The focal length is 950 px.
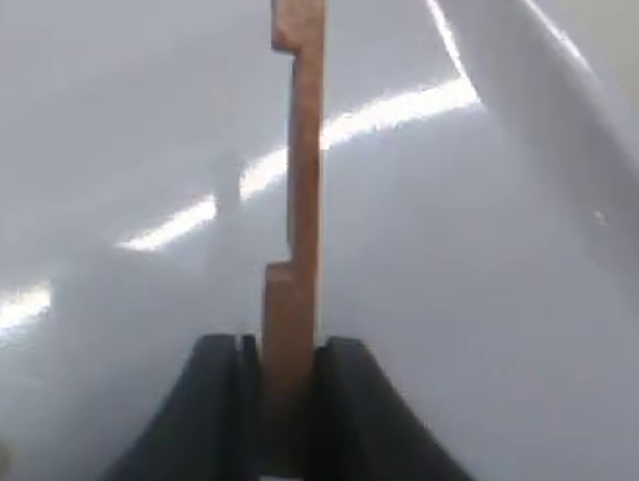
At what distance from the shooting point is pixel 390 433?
0.092m

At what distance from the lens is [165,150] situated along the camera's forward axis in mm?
175

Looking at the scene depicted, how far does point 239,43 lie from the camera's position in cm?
17.8

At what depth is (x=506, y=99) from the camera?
0.600 feet

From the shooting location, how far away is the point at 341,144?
17.8 centimetres

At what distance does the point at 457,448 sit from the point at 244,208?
5.9cm

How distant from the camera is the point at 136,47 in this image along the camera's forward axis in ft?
0.575

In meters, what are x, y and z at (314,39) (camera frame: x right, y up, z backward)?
(-0.001, 0.023, -0.109)

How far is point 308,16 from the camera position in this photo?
0.109 meters

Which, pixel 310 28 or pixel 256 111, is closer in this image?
pixel 310 28

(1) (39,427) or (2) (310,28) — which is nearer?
(2) (310,28)

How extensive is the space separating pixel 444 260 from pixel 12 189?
80 millimetres

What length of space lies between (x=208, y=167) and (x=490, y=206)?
0.054m

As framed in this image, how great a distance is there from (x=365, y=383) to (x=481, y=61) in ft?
0.316

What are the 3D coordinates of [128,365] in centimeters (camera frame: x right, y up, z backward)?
(-3.4, -2.2, -17.2)

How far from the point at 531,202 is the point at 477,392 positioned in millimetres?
37

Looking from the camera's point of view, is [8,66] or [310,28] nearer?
[310,28]

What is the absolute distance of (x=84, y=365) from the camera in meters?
0.171

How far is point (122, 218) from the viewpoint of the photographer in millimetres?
173

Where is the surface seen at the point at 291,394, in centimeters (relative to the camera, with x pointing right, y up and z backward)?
(-0.3, -1.6, -10.3)
